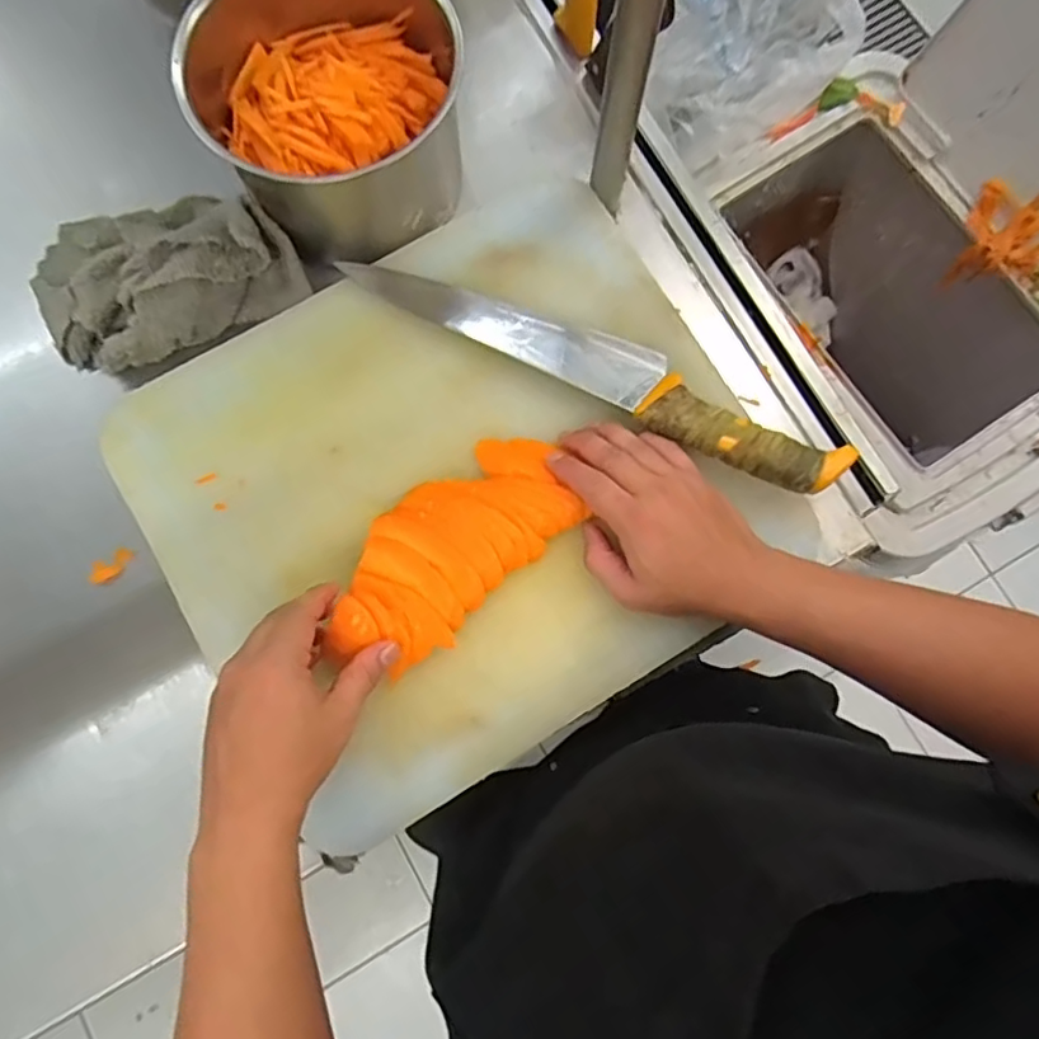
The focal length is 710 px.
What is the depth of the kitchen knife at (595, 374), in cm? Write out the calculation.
Edges: (343, 261), (820, 490)
Real span across the view ≈ 35.7 cm
Span in pixels = √((820 - 343)² + (490 - 261)²) = 529 px
Distance from the camera = focal length · real span / span in pixels = 710 · 35.7 / 529 = 47.9 cm
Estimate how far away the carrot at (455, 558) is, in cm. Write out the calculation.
Edges: (329, 656), (551, 445)
Real span across the view ≈ 19.6 cm
Span in pixels = √((551 - 329)² + (656 - 445)²) = 306 px
Distance from the camera = focal length · real span / span in pixels = 710 · 19.6 / 306 = 45.5 cm
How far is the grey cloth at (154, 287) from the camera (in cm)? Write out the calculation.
Edges: (47, 331), (272, 219)
Real span across the view ≈ 17.8 cm
Span in pixels = √((272 - 47)² + (331 - 219)²) = 251 px
Distance from the camera = focal length · real span / span in pixels = 710 · 17.8 / 251 = 50.4 cm
